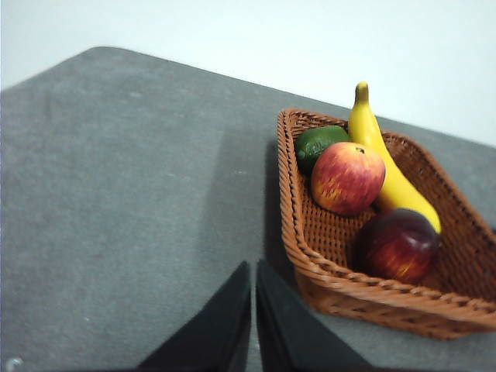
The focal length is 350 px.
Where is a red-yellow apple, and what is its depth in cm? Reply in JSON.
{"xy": [349, 173], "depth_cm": 32.8}
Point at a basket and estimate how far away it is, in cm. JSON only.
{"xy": [452, 305], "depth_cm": 22.0}
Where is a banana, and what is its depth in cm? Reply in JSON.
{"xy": [398, 193], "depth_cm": 36.0}
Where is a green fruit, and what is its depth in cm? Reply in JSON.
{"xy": [314, 139], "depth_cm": 39.3}
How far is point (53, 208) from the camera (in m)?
0.279
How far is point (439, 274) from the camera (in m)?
0.321
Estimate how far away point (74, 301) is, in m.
0.220
